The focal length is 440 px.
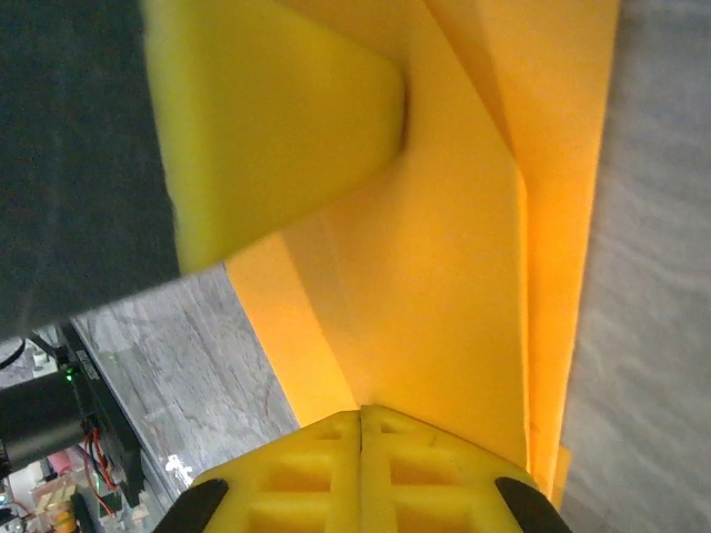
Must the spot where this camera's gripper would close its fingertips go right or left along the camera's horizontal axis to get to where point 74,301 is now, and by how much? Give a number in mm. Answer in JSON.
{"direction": "left", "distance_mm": 37}

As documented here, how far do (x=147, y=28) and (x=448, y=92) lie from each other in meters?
0.039

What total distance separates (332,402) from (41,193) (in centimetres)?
7.4

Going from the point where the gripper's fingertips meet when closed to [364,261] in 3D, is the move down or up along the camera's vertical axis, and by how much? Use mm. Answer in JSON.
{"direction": "up", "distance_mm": 36}

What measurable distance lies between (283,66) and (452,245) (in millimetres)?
36

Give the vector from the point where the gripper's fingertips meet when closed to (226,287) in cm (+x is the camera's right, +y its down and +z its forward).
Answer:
(-4.2, -2.9, 4.2)

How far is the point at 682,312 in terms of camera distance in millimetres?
49

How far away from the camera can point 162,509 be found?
0.290 meters

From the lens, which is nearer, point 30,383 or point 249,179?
point 249,179

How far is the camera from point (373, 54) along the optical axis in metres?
0.062

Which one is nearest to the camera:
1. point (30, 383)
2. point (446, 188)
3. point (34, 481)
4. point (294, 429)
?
point (446, 188)

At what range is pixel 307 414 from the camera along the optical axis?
0.113 metres

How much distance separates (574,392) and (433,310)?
0.024 metres

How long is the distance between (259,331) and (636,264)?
3.79 inches

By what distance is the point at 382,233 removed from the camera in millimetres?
79

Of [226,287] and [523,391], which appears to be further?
[226,287]

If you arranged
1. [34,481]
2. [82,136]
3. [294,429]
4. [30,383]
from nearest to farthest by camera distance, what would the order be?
[82,136]
[294,429]
[30,383]
[34,481]

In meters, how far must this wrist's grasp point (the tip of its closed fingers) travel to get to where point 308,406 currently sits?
0.023

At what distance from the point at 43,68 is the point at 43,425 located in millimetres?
373

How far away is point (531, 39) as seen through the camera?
0.053 metres

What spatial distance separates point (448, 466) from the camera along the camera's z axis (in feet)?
0.230

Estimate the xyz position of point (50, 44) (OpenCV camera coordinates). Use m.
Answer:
(-0.030, -0.022, 0.043)

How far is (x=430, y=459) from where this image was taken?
7.1cm

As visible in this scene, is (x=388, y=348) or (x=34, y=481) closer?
(x=388, y=348)

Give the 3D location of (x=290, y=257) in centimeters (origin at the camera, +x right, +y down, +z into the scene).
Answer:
(-1.6, -0.2, 10.3)

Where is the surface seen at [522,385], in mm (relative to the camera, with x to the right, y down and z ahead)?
(25, 18, 65)

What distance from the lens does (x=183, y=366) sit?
0.184 m
